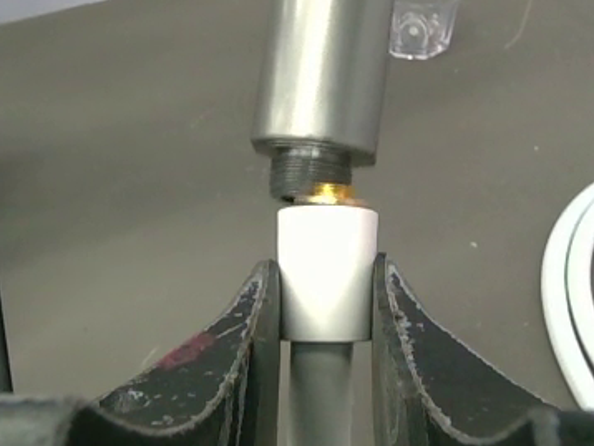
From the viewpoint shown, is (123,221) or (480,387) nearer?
(480,387)

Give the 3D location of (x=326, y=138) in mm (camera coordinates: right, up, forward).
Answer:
(7, 19, 148)

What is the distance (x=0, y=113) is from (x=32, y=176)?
0.275 feet

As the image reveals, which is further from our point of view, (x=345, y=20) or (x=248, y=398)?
(x=345, y=20)

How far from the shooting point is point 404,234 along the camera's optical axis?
0.425 meters

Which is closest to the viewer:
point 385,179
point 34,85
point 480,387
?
point 480,387

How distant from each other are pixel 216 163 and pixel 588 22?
36.3 cm

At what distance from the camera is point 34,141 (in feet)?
1.654

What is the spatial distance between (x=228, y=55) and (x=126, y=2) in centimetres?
13.8

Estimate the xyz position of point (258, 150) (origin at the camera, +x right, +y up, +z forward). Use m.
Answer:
(-0.009, 0.018, 0.156)

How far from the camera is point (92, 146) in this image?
498 mm

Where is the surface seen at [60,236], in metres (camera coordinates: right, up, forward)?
(-0.156, -0.008, 0.443)

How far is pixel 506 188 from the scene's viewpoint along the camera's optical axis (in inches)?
17.48

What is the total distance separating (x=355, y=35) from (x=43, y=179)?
38.0 centimetres

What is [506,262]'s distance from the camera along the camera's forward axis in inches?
15.92

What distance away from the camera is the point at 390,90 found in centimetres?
51.8

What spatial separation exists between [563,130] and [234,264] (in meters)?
0.266

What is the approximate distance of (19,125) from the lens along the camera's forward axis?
0.518 meters

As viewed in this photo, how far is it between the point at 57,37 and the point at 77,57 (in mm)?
39

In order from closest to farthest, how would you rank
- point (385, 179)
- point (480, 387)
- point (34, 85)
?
point (480, 387)
point (385, 179)
point (34, 85)

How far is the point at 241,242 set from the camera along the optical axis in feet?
1.407

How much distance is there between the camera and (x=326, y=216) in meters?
0.134
